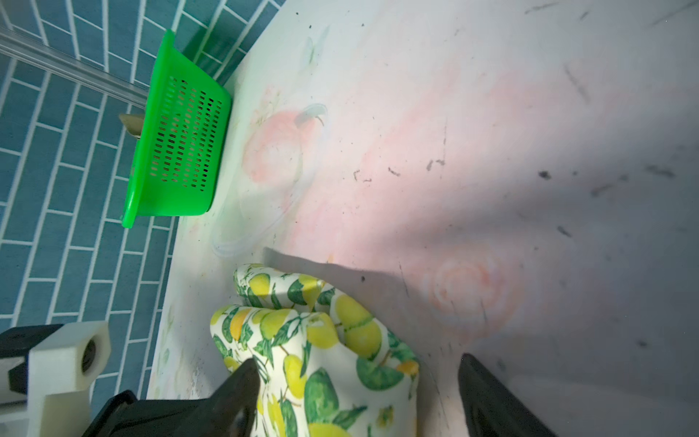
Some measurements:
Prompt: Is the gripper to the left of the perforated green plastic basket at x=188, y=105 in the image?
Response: no

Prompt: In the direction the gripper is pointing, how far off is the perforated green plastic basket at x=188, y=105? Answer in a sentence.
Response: The approach depth from the fingertips to the perforated green plastic basket at x=188, y=105 is about 32 cm.

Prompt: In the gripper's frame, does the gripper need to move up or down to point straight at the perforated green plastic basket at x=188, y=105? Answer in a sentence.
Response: To aim directly at the perforated green plastic basket at x=188, y=105, the end effector must shift, in its own frame, up.

